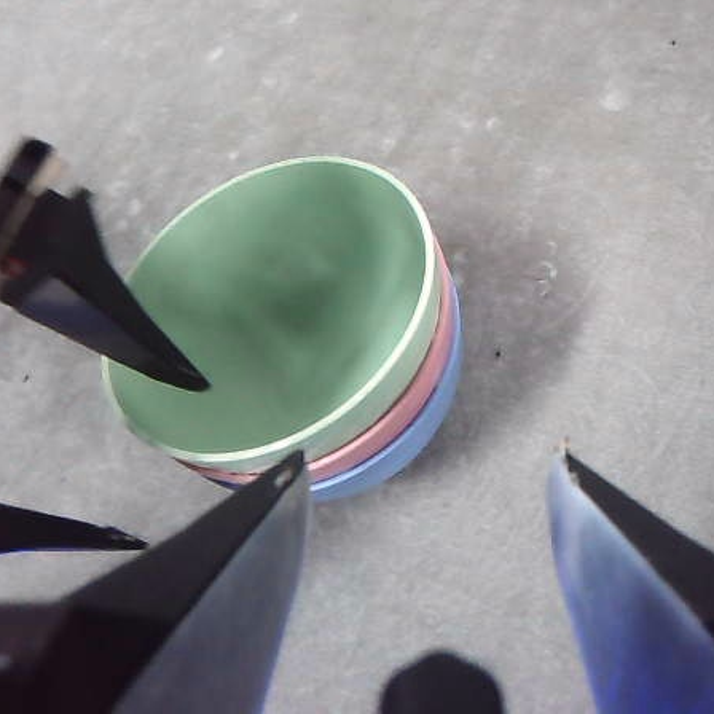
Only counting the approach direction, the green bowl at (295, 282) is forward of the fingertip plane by 9.2 inches.
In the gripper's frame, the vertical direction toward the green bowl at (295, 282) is down.
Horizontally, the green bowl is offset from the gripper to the left.
